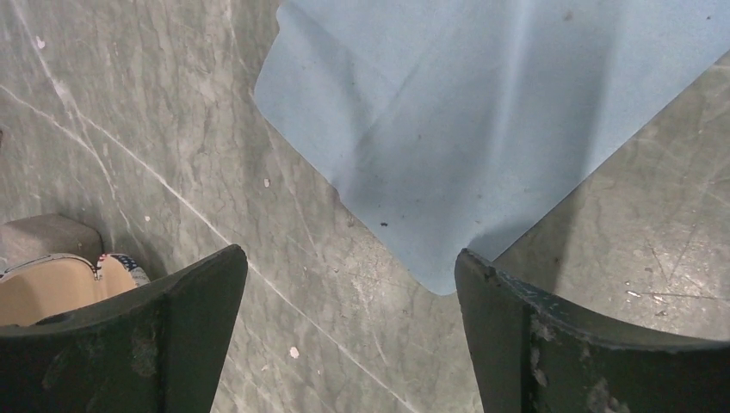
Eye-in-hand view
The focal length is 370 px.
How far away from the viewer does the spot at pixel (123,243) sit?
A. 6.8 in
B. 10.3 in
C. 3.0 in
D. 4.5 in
B
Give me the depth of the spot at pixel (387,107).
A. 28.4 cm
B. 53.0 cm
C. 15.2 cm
C
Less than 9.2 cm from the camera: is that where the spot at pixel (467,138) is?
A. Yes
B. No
B
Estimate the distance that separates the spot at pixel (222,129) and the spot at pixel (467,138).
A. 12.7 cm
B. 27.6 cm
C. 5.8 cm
A
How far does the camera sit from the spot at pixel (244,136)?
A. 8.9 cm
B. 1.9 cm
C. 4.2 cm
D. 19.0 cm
D
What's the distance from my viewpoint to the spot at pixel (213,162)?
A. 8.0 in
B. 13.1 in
A
